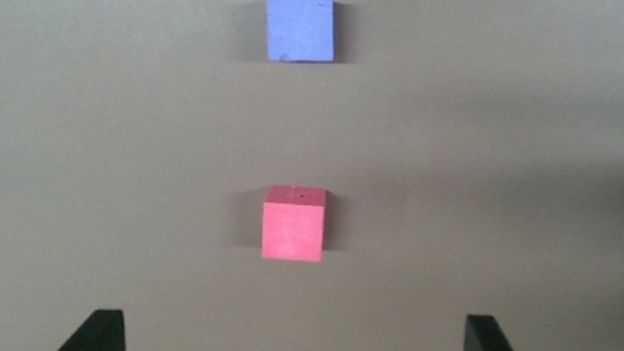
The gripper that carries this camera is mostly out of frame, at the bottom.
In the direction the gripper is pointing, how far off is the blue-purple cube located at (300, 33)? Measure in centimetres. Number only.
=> 39.2
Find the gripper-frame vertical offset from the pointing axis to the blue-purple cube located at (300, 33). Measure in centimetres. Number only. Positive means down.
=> -11.9
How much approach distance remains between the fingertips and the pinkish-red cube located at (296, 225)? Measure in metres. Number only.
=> 0.409
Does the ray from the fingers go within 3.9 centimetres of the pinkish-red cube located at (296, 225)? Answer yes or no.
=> No
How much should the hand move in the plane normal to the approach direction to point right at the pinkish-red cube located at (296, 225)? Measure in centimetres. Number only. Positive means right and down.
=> (-2.6, 6.9)
